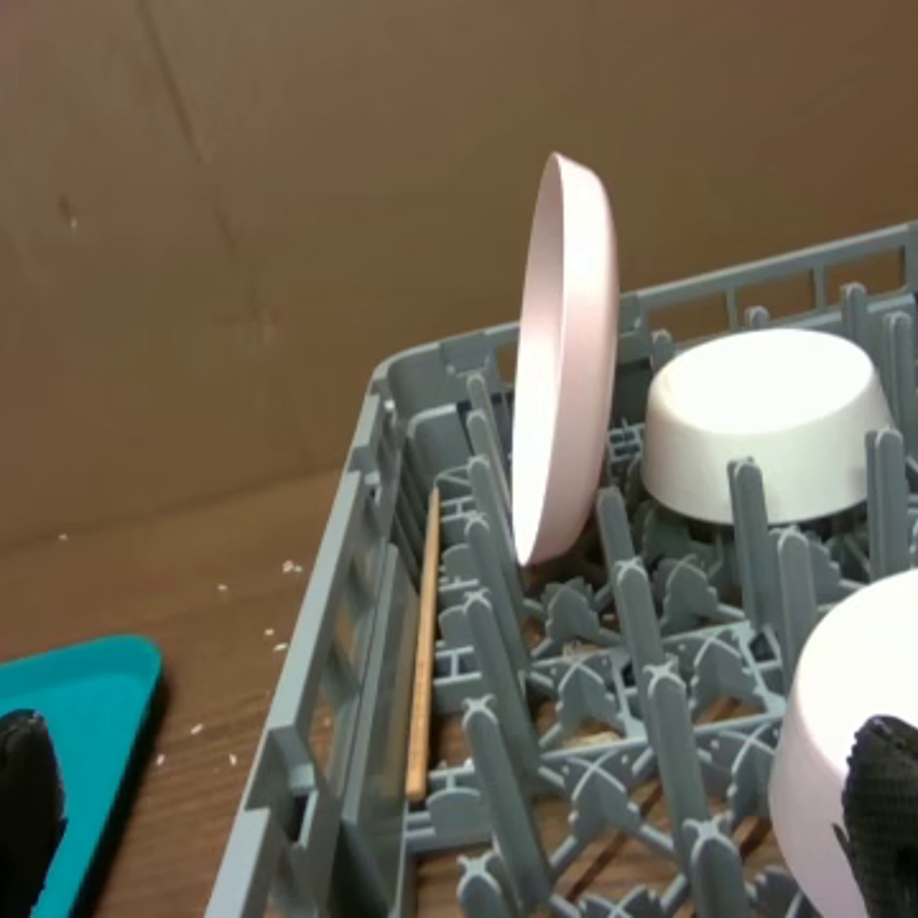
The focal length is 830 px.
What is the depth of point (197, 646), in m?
0.474
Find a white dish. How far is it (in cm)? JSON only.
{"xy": [572, 291], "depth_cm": 29.3}
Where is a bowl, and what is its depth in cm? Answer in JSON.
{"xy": [766, 396], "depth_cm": 35.8}
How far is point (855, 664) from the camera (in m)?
0.211
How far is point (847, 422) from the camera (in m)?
0.338
